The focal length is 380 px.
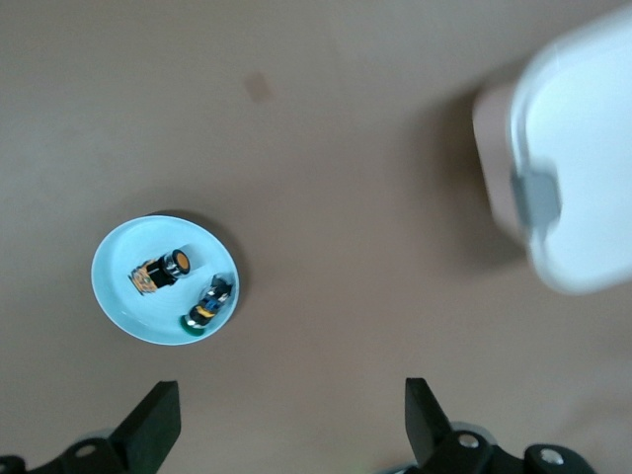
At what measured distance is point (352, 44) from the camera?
1.431ft

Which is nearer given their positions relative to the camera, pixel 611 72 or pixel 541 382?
pixel 611 72

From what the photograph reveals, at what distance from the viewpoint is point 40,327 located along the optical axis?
526 millimetres

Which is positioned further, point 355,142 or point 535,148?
point 355,142

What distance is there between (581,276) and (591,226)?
0.05m

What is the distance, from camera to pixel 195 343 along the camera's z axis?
0.55 metres

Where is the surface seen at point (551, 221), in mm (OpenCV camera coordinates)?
(219, -18, 357)

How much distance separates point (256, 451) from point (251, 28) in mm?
616

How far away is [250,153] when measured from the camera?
468 millimetres

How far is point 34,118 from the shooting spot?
439 millimetres

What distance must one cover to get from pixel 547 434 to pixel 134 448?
755 millimetres

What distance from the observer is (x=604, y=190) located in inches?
13.90

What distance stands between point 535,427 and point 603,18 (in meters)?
0.61

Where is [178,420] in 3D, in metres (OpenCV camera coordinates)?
(-0.055, 0.070, 0.148)

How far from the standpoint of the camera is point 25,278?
19.75 inches

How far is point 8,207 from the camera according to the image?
470 mm

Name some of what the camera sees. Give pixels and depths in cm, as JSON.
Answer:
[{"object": "orange switch", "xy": [164, 272], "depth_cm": 47.7}, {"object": "white box", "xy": [583, 148], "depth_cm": 33.8}, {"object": "light blue plate", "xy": [118, 296], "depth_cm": 51.6}]

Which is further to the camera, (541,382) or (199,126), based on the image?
(541,382)
